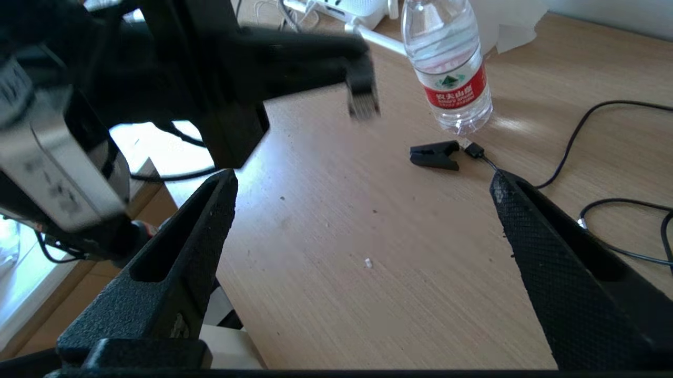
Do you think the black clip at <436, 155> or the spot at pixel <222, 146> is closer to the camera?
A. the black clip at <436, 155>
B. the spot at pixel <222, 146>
B. the spot at pixel <222, 146>
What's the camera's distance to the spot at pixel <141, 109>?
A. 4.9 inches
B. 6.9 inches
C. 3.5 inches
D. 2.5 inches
B. 6.9 inches
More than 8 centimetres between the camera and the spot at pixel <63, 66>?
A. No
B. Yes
B. Yes
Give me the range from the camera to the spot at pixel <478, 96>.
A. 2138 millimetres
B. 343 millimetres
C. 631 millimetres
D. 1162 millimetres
B. 343 millimetres
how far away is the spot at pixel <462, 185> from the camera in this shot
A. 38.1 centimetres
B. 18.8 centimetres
A. 38.1 centimetres
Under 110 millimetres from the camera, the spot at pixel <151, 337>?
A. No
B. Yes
B. Yes
